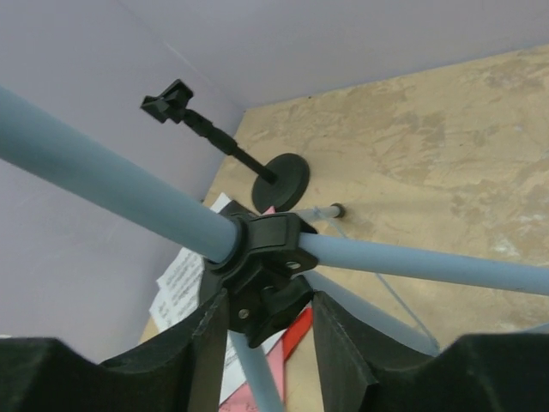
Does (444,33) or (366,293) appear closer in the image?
(366,293)

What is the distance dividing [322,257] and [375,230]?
299 millimetres

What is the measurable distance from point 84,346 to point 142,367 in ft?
2.196

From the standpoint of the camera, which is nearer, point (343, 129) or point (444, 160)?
point (444, 160)

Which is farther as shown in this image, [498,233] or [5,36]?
[5,36]

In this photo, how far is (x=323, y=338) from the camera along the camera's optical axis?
0.108m

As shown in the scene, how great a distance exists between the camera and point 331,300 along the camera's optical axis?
0.126 metres

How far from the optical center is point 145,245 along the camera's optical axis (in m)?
0.689

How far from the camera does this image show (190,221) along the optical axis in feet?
0.466

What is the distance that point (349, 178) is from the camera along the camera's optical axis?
0.504 m

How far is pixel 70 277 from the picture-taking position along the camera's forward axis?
23.96 inches

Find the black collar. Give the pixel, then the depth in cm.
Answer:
(261,249), 14.9 cm

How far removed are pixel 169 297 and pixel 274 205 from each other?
260 millimetres

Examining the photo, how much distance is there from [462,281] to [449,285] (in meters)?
0.204

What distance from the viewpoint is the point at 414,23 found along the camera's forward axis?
0.451 m

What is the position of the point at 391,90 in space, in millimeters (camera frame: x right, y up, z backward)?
(166, 164, -529)

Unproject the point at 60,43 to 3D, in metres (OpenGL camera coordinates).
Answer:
(-0.335, 0.255, -0.581)

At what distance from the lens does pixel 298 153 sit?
0.604 meters
